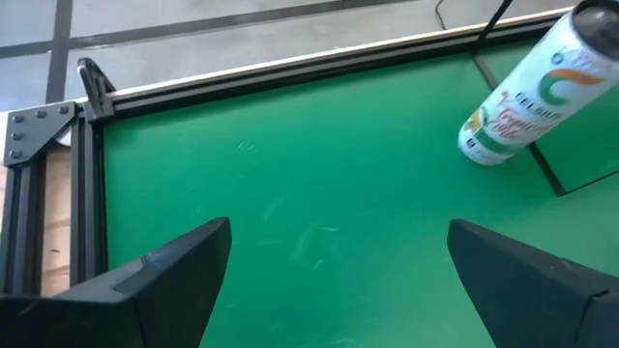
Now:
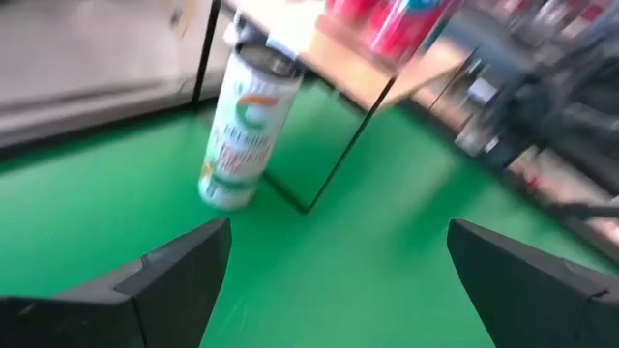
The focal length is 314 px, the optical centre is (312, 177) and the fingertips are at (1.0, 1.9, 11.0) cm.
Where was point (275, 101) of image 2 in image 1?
[596, 81]
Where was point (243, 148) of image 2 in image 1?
[528, 118]
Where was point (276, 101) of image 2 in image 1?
[598, 81]
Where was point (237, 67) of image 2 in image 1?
[566, 35]
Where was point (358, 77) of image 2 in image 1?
out of view
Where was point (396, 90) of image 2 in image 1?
out of view
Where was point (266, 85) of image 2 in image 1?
[597, 63]
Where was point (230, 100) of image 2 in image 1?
[540, 67]
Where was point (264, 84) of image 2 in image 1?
[594, 61]
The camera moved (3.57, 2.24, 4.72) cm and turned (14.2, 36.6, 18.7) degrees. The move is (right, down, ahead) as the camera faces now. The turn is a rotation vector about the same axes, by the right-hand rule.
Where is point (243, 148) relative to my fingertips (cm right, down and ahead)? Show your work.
Match in image 1: (528, 118)
Lens distortion: small
With the camera's turn undone = (528, 118) rotated by (-14.2, -36.6, -18.7) degrees = (289, 177)
Shift in x = 289 - 243 = 46 px
Pixels from centre = 289 - 312 = -23 px
Depth = (focal length * move right - pixels from centre * move ahead) / shift = (314 * 3.57 - (-23) * 4.72) / 46 = (1120.98 - (-108.56)) / 46 = 1229.54 / 46 = 26.7 cm
Right of the camera = (x - centre x) * depth / focal length = (243 - 312) * 26.7 / 314 = -5.9 cm
Down from the camera = (y - centre y) * depth / focal length = (148 - 177) * 26.7 / 314 = -2.5 cm
From the fingertips = (right, down, depth) - fingertips = (-5.9, -2.5, 26.7) - (1.0, 1.9, 11.0) = (-6.9, -4.4, 15.7) cm
Between the fingers? no
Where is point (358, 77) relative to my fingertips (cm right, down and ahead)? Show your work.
Match in image 1: out of view, so can't triangulate
Estimated depth ~ 29.7 cm
Right of the camera = (x - centre x) * depth / focal length = (358 - 312) * 29.7 / 314 = 4.4 cm
Down from the camera = (y - centre y) * depth / focal length = (77 - 177) * 29.7 / 314 = -9.5 cm
From the fingertips = (right, down, depth) - fingertips = (4.4, -9.5, 29.7) - (1.0, 1.9, 11.0) = (3.4, -11.4, 18.7) cm
Between the fingers? no
